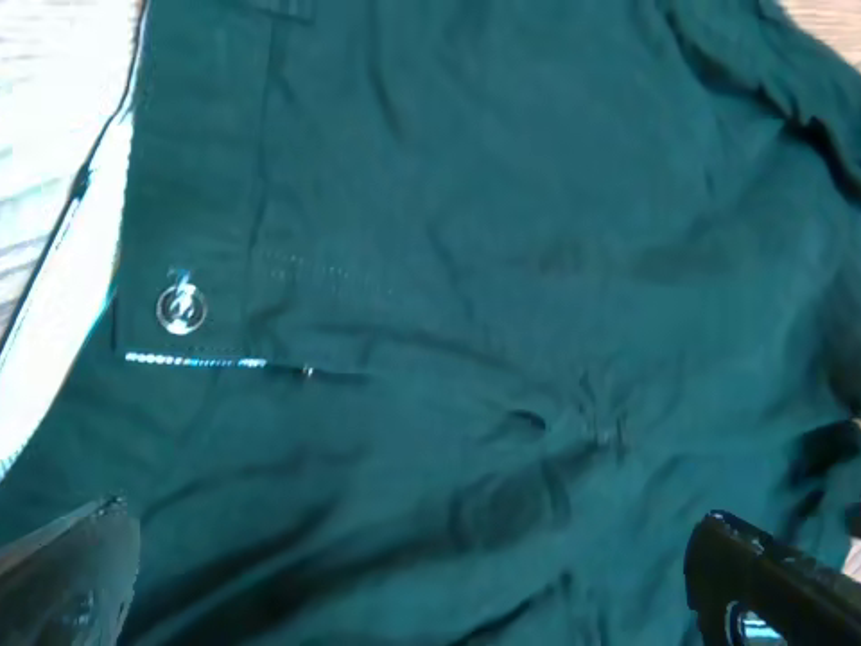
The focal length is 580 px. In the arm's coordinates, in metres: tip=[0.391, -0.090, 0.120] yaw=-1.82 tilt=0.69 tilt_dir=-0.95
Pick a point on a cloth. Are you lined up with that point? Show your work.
Cloth: pixel (522, 270)
Going straight down, the gripper lands at: (247, 433)
Gap right in the image ≈ 0.124 m
Gap up in the image ≈ 0.069 m
Image right, in the arm's axes = (cos(yaw), sin(yaw)) = (cos(-1.82), sin(-1.82)) = (-0.247, -0.969)
Image up, in the arm's axes = (-sin(yaw), cos(yaw)) = (0.969, -0.247)
Move = gap right · image right + gap up · image up = 0.124 · (-0.247, -0.969) + 0.069 · (0.969, -0.247) = (0.036, -0.137) m
Target = tip + move = (0.391, -0.090) + (0.036, -0.137) = (0.427, -0.227) m
Length of the move = √(0.036² + (-0.137)²) = 0.142 m
Lined up (within 0.02 m)? 0.142 ≥ 0.02, so no
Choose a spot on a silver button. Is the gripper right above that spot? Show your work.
Silver button: pixel (178, 309)
Going straight down, the gripper lands at: (247, 433)
Gap right in the image ≈ -0.024 m
Gap up in the image ≈ 0.043 m
Image right, in the arm's axes = (cos(yaw), sin(yaw)) = (cos(-1.82), sin(-1.82)) = (-0.247, -0.969)
Image up, in the arm's axes = (-sin(yaw), cos(yaw)) = (0.969, -0.247)
Move = gap right · image right + gap up · image up = -0.024 · (-0.247, -0.969) + 0.043 · (0.969, -0.247) = (0.048, 0.013) m
Target = tip + move = (0.391, -0.090) + (0.048, 0.013) = (0.439, -0.077) m
Length of the move = √(0.048² + 0.013²) = 0.050 m
Lined up (within 0.02 m)? 0.050 ≥ 0.02, so no
